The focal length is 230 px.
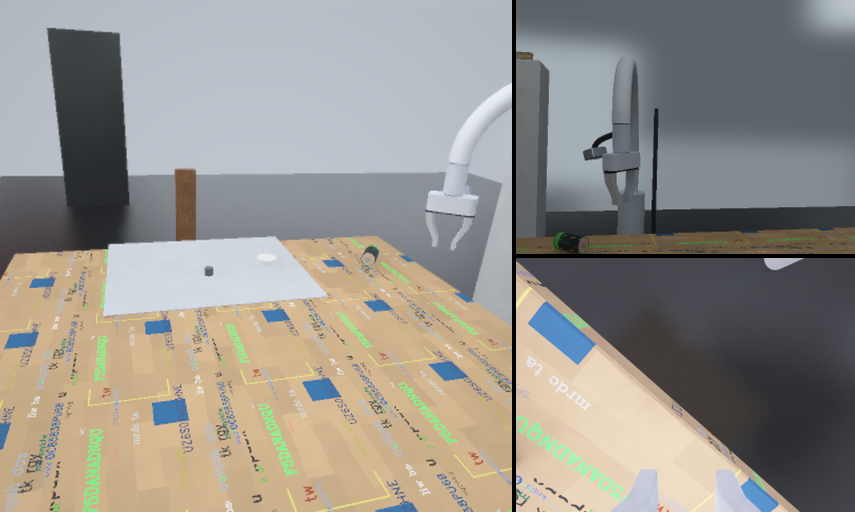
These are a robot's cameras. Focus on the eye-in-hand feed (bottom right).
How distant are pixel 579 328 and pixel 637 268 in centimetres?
78.8

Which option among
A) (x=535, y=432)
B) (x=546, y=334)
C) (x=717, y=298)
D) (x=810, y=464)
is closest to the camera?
(x=546, y=334)

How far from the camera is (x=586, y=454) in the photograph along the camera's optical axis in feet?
0.611

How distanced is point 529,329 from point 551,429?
0.075 meters

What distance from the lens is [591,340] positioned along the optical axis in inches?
6.39

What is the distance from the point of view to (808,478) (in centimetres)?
114.0

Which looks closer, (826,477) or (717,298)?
(717,298)

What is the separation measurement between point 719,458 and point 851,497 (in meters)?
1.383

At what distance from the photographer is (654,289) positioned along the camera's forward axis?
2.840 ft

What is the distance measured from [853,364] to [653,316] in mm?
850

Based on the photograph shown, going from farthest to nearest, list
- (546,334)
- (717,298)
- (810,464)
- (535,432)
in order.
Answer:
1. (810,464)
2. (717,298)
3. (535,432)
4. (546,334)

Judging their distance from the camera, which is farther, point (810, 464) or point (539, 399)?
point (810, 464)

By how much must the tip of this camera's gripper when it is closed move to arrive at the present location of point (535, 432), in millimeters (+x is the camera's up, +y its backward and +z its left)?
(14, -65, 116)

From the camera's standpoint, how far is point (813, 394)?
1.010 metres

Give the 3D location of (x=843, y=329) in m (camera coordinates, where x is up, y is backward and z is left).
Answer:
(0.224, -0.933, -0.635)

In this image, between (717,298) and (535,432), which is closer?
(535,432)

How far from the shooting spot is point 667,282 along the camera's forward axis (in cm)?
86.1

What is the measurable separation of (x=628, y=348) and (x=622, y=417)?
788 millimetres

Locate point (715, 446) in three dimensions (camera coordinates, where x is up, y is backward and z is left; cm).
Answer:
(-5.2, -19.4, -2.5)

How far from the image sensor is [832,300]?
899mm

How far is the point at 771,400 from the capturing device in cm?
101.3

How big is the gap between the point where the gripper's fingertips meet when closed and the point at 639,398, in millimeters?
80

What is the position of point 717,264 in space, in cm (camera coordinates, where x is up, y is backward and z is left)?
(44.2, -84.8, -11.5)

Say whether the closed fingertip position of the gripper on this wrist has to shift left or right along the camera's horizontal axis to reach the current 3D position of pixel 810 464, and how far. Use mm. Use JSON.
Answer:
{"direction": "right", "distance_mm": 598}

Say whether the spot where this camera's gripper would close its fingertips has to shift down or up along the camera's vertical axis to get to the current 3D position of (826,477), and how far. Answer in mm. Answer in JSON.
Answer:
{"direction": "down", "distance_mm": 403}

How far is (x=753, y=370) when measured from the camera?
0.970 m

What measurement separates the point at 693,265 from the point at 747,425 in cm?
69.5
